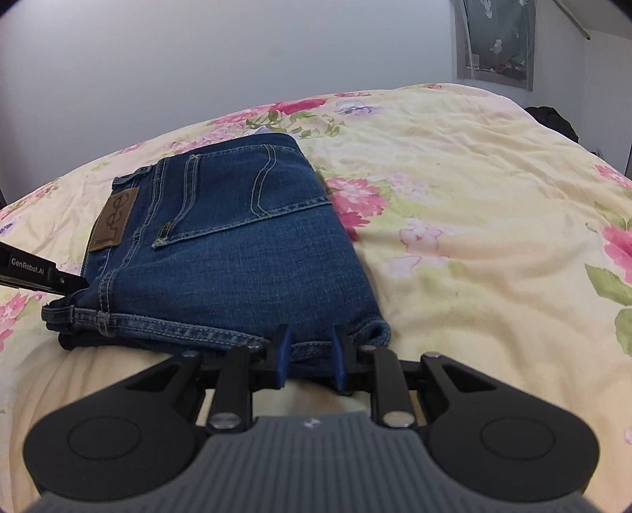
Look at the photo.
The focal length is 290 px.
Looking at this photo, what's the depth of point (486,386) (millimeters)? Around 66 mm.
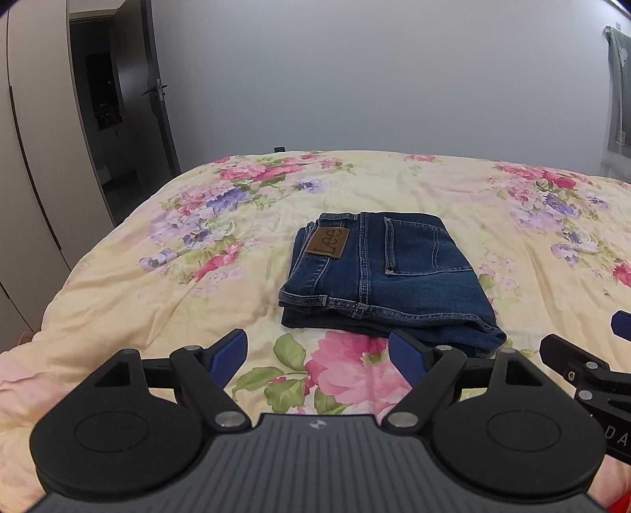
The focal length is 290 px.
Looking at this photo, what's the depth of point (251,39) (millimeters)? Around 1662 mm.
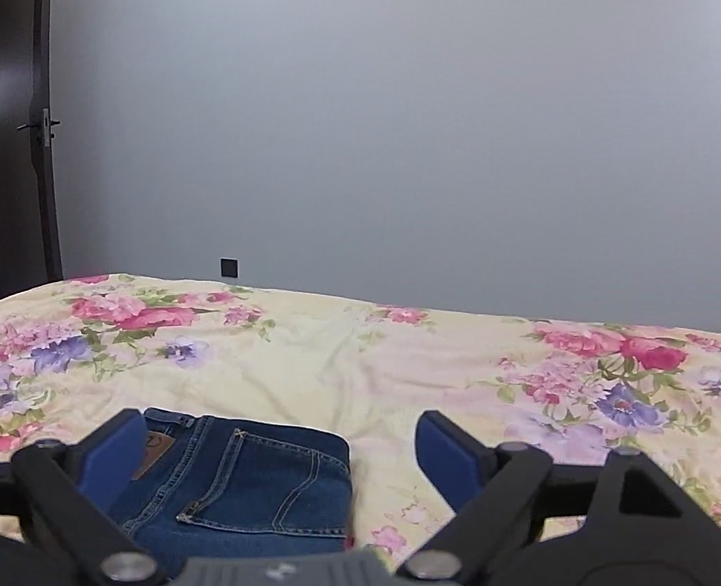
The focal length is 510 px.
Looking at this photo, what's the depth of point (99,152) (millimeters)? Around 2377 mm.
